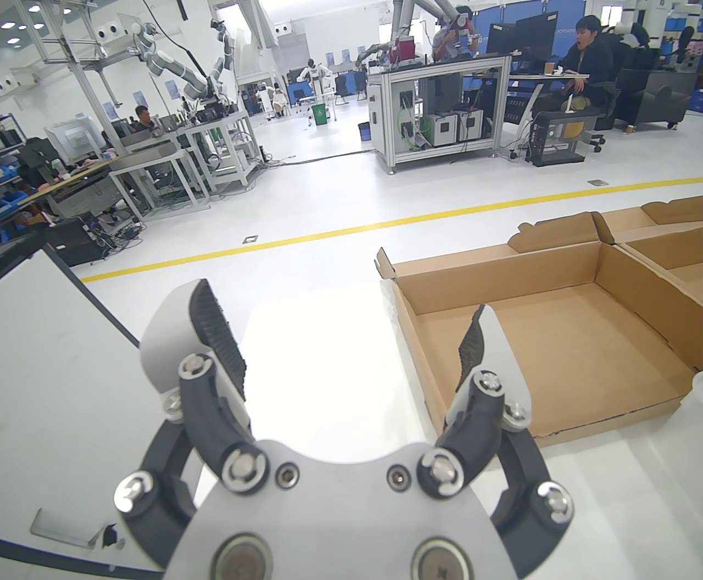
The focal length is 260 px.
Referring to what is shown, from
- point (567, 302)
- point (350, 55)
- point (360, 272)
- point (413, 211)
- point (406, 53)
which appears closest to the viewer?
point (567, 302)

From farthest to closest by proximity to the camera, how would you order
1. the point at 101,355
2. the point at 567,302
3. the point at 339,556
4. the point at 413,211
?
1. the point at 413,211
2. the point at 101,355
3. the point at 567,302
4. the point at 339,556

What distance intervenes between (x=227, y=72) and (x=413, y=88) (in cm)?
353.1

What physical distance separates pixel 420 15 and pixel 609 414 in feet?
17.13

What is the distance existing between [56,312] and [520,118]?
3670 millimetres

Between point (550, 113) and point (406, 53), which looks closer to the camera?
point (550, 113)

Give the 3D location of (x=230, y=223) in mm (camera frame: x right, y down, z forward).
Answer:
(-1159, -722, 2686)

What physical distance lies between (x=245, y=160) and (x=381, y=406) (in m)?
4.13

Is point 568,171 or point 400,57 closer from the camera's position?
point 568,171

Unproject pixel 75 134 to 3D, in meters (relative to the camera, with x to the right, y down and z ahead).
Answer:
(-3.206, -1.906, 2.860)

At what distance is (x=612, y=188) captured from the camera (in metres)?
1.97

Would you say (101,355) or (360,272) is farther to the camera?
(360,272)

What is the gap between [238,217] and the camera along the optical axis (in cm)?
275.6

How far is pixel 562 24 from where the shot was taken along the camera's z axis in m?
2.25

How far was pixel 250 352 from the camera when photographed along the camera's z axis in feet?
1.34

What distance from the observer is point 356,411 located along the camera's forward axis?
12.28 inches

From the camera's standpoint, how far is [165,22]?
3862mm

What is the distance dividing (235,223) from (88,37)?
3.48m

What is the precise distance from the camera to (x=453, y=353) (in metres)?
0.34

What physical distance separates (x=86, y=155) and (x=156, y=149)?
3.103ft

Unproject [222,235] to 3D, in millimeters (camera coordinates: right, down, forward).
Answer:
(-1142, -546, 2476)

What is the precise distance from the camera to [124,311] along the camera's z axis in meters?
1.83

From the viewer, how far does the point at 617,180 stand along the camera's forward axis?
2045 millimetres
